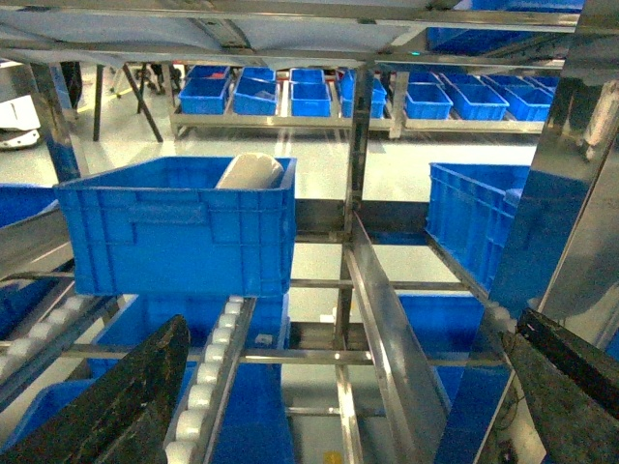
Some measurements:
Prompt: Check whether the distance from the camera to the white roller track seen at (x=208, y=387) is below 27 centimetres. Write 1 for yes and 0 for no.
Response: 0

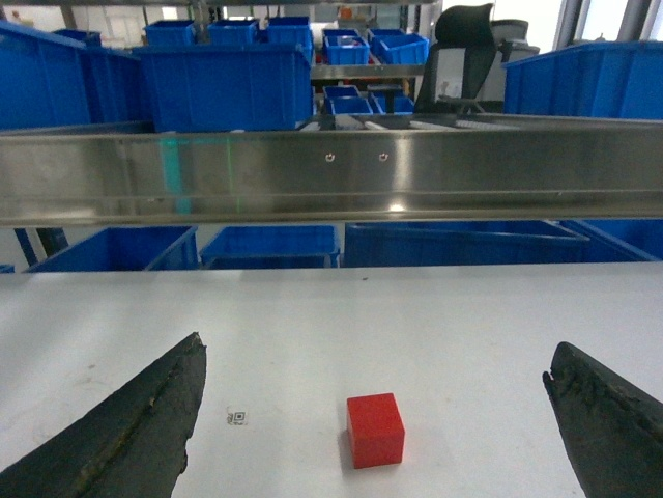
Prompt: Check whether the distance from the camera to the white tabletop seen at (x=465, y=311) is below 80 centimetres. Write 1 for yes and 0 for no.
Response: 1

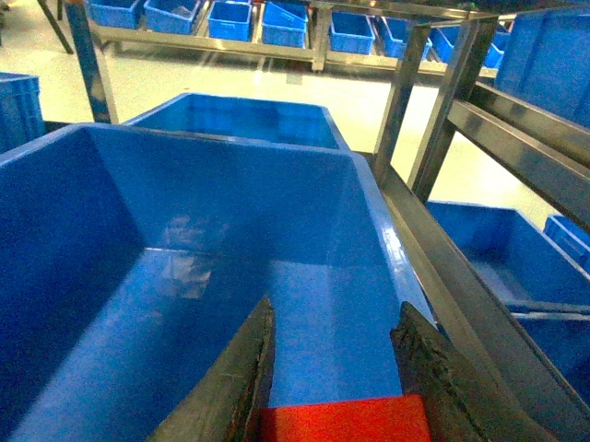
Prompt: Check whether the distance from the camera to the steel rail seen at (x=442, y=267) is below 100 centimetres. Write 1 for yes and 0 for no.
Response: 1

